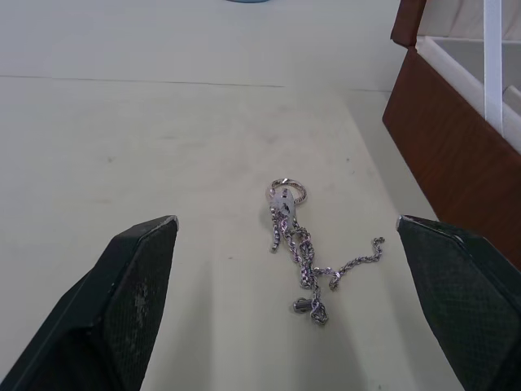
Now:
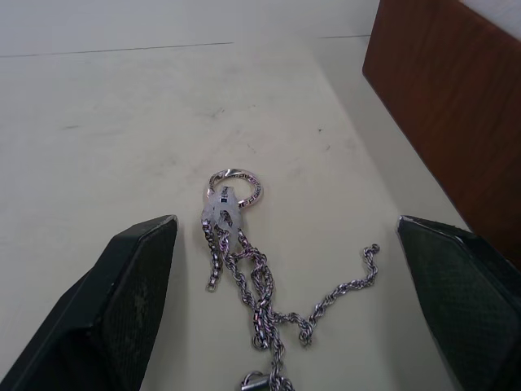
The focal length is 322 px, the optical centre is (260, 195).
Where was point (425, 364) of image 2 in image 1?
[408, 307]
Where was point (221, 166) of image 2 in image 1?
[279, 176]
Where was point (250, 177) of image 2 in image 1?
[299, 186]
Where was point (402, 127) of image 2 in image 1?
[408, 164]
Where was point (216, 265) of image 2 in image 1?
[277, 237]
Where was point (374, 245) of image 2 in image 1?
[381, 237]
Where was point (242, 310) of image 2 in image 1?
[292, 266]
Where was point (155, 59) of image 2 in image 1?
[225, 94]
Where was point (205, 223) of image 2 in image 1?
[272, 209]
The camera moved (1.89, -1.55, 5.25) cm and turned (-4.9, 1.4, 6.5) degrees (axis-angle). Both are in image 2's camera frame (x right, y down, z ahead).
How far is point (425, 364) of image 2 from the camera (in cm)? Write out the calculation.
Match in image 1: (408, 307)
Lens distortion: small
Without the rotation = (408, 307) rotated by (4.9, -1.4, -6.5) degrees = (405, 260)
Parallax in y = 260 − 364 = -104 px
Pixels from centre = 260 − 195 = 65 px
Depth = (focal length × move down − pixels from centre × move ahead) / parallax = (322 × (-1.55) − 65 × 5.25) / (-104) = (-499.1 − 341.25) / (-104) = -840.35 / (-104) = 8.1 cm
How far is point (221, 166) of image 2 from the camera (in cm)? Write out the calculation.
Match in image 1: (279, 176)
Lens distortion: small
Without the rotation = (279, 176) rotated by (4.9, -1.4, -6.5) degrees = (267, 147)
Parallax in x = 267 − 221 = 46 px
Pixels from centre = 267 − 260 = 7 px
Depth = (focal length × move right − pixels from centre × move ahead) / parallax = (322 × 1.89 − 7 × 5.25) / 46 = (608.58 − 36.75) / 46 = 571.83 / 46 = 12.4 cm
